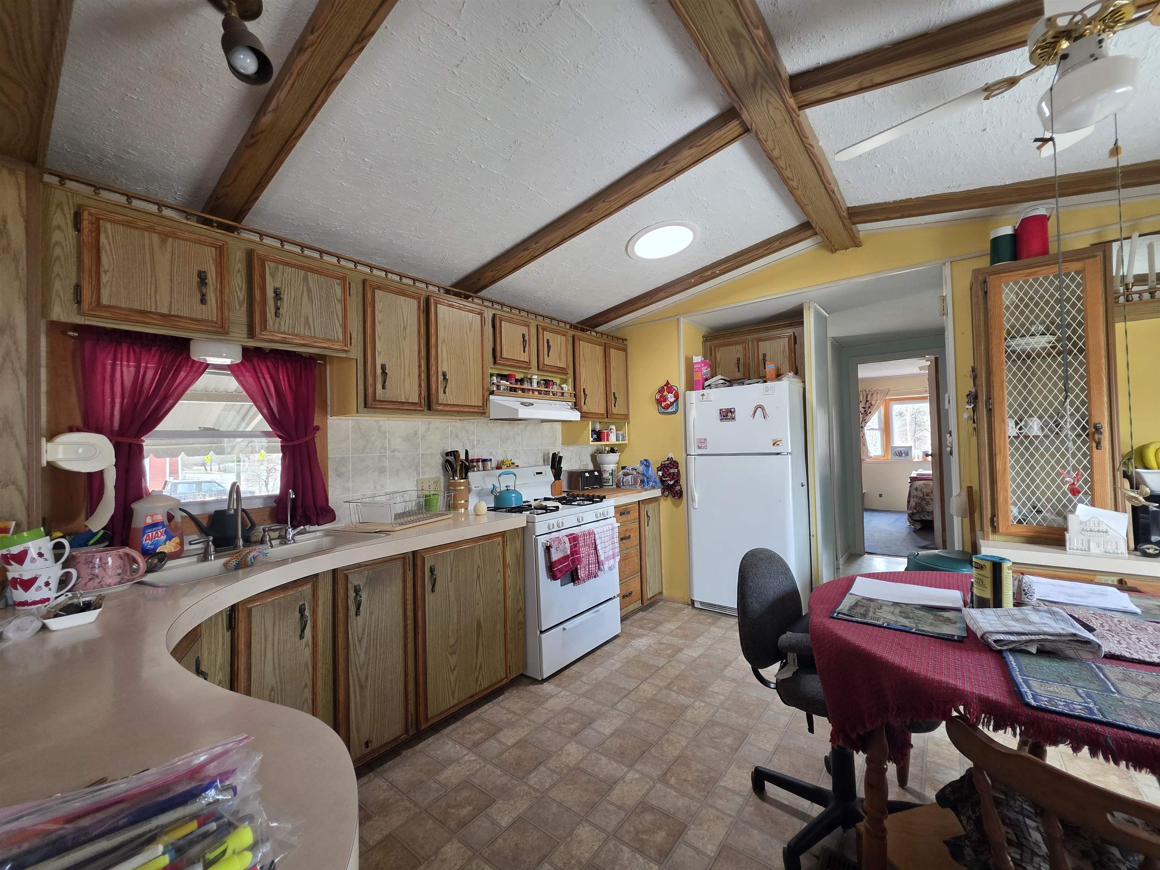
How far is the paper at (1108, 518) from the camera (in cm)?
186.4
